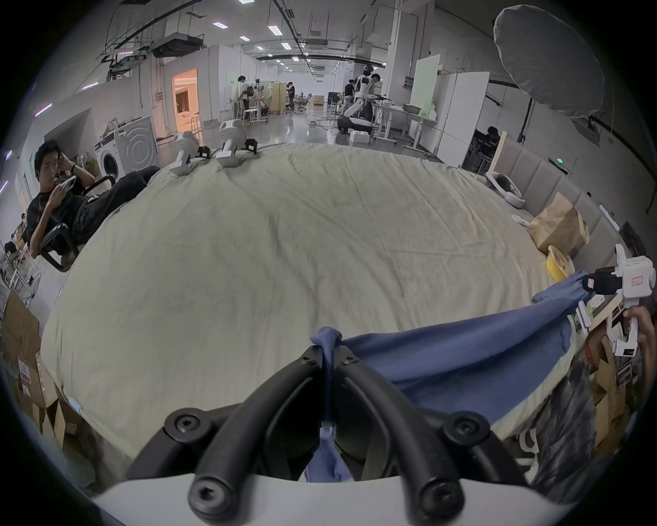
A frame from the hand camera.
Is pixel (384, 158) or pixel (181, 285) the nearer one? Pixel (181, 285) sits closer.
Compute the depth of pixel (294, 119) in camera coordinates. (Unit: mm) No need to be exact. Estimated at 4364 millimetres.
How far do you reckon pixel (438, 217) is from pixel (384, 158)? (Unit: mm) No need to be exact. They're about 471 millimetres apart.
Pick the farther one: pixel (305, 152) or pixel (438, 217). The farther one is pixel (305, 152).
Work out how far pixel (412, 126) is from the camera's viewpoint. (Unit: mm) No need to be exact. Depth: 3775 millimetres.
